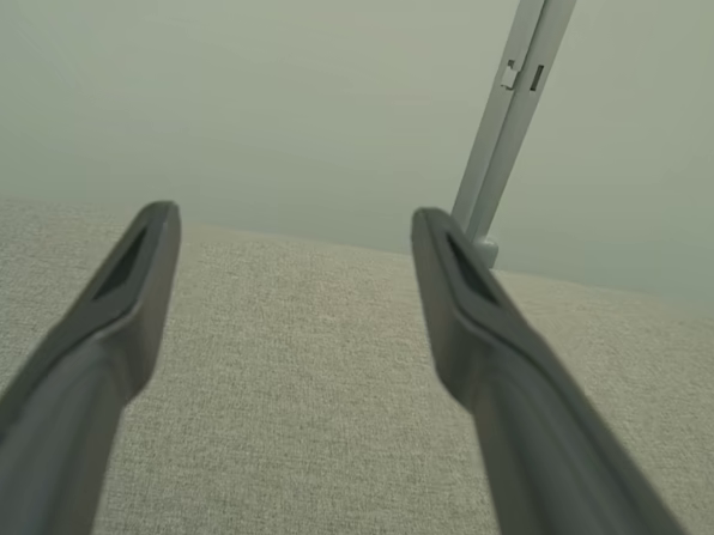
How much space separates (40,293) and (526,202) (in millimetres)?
634

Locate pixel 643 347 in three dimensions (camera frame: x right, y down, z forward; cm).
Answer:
(19.6, 5.5, 44.3)

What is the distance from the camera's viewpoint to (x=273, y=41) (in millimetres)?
613

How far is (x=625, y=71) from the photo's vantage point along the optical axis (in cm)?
71.9

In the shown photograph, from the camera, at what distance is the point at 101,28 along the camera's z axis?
56.2cm

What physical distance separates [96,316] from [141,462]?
0.203m

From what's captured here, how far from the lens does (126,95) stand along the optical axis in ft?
1.992

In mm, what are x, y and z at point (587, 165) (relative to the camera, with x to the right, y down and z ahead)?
(291, -131, 783)

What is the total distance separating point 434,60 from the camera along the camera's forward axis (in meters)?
0.667

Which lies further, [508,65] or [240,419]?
[508,65]

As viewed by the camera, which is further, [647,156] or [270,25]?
[647,156]

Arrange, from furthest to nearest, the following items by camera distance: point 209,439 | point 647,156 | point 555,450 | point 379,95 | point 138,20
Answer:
point 647,156 → point 379,95 → point 138,20 → point 209,439 → point 555,450

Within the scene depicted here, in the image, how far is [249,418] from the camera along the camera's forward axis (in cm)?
29.5

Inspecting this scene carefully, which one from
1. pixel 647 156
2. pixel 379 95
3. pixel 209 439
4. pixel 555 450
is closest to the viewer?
pixel 555 450

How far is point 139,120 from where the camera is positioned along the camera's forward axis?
0.628 meters

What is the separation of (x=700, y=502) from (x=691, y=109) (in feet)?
1.896

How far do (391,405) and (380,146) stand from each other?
44.3cm

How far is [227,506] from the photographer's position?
0.253 m

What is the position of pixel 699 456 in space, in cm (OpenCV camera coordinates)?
(18.5, 10.2, 35.7)

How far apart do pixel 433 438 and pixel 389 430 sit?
0.022 metres

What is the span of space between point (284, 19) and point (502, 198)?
0.370 metres

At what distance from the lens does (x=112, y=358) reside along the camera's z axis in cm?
7.9

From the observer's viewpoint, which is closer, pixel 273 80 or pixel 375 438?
pixel 375 438
